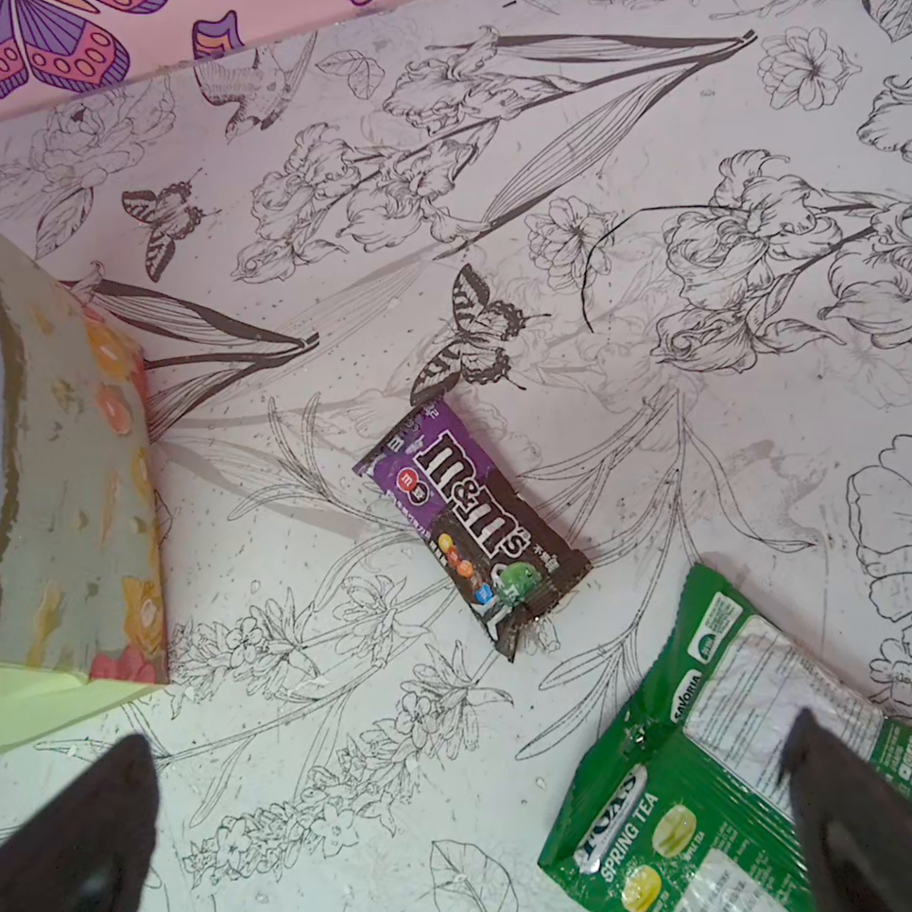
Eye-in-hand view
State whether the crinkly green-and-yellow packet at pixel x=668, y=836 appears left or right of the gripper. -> Right, that's it.
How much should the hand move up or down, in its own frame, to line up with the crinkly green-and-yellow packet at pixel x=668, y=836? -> The gripper should go 5.9 inches down.
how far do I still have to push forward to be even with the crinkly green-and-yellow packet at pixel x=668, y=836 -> It's 3.3 inches.
